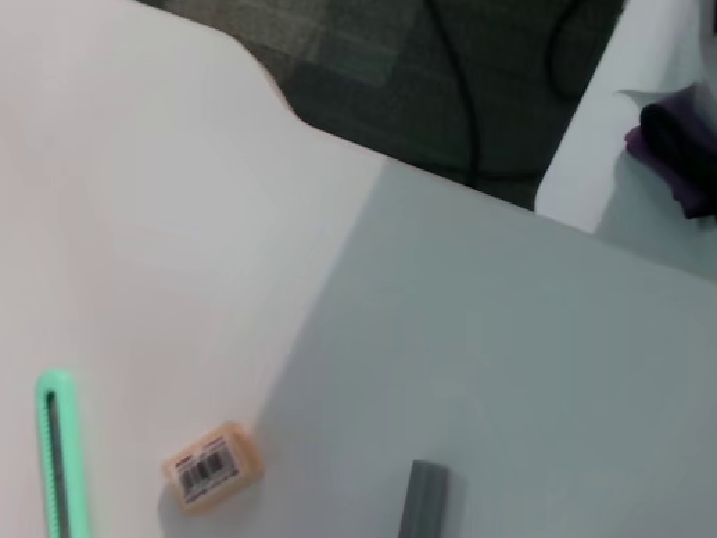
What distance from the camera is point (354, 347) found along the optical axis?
314 millimetres

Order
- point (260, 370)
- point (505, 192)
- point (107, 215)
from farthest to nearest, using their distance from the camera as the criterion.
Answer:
point (505, 192) > point (107, 215) > point (260, 370)

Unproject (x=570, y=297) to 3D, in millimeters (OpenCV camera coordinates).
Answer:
(73, 10, 289)

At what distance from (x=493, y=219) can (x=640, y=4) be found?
0.644 metres

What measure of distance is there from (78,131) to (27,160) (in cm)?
2.9

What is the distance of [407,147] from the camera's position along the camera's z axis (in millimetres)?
1312

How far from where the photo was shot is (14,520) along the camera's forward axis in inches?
13.79

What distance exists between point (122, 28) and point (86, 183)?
0.240 feet

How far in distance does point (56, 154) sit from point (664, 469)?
0.285 m

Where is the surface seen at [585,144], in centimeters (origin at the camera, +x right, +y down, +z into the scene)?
(22.4, -12.2, 83.6)

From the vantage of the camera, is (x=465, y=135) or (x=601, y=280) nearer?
(x=601, y=280)

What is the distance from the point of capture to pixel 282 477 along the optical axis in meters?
0.313

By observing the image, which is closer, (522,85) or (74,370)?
(74,370)

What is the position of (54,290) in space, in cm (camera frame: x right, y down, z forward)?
(-13.1, 0.9, 36.9)

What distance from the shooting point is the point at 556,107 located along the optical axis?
1242mm

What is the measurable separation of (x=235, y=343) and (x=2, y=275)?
123 mm

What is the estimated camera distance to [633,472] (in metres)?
0.269

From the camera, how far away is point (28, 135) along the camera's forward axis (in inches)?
15.48

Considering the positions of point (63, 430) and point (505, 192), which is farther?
point (505, 192)

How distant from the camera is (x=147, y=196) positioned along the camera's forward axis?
36.3 centimetres

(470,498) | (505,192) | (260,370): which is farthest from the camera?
(505,192)

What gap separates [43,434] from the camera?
34.6cm

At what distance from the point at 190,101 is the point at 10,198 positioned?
0.320 feet
